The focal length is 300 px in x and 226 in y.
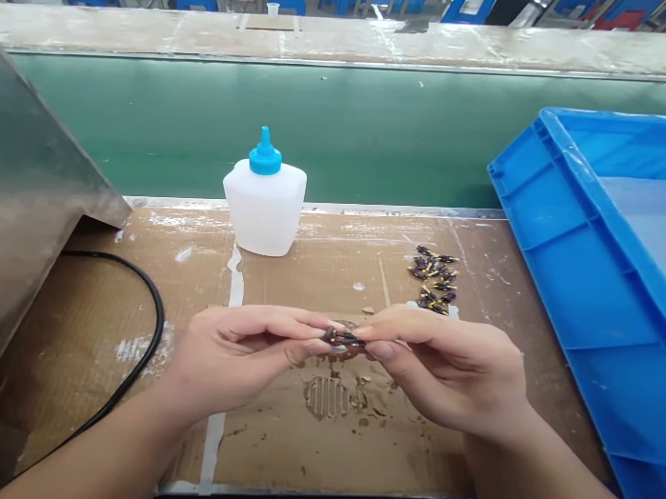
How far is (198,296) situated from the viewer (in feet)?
1.086

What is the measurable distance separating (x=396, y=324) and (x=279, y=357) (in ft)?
0.270

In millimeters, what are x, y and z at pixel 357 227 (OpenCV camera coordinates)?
(33, -42, 443)

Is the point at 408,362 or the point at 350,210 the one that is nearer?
the point at 408,362

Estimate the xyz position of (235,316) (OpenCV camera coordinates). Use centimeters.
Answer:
(-6.5, 5.9, 18.7)

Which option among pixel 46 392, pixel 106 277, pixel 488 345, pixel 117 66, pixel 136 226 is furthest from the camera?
pixel 117 66

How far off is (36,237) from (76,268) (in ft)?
0.385

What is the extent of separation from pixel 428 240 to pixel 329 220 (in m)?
0.143

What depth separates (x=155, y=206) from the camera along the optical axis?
40.8 centimetres

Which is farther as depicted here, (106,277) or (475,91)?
(475,91)

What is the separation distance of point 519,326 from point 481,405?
0.241 metres

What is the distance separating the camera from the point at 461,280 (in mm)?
419

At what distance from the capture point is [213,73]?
681mm

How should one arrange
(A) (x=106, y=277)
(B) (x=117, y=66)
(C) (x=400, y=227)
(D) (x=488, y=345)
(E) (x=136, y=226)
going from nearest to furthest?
(D) (x=488, y=345)
(A) (x=106, y=277)
(E) (x=136, y=226)
(C) (x=400, y=227)
(B) (x=117, y=66)

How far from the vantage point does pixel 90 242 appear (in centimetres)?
34.6

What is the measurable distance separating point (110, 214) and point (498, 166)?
573 mm

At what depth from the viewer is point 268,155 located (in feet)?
0.793

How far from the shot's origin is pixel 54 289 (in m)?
0.298

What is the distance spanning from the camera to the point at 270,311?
0.197 meters

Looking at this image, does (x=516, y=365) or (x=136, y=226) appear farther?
(x=136, y=226)

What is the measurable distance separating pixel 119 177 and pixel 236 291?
34.6cm

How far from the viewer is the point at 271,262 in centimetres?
37.9

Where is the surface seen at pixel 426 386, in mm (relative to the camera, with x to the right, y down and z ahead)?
(56, 111, 188)
